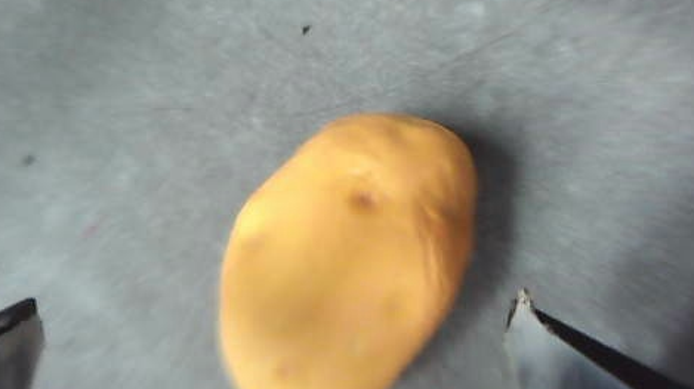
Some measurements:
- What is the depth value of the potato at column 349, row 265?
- About 16.8cm.
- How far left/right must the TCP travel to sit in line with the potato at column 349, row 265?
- Right 1.9cm.
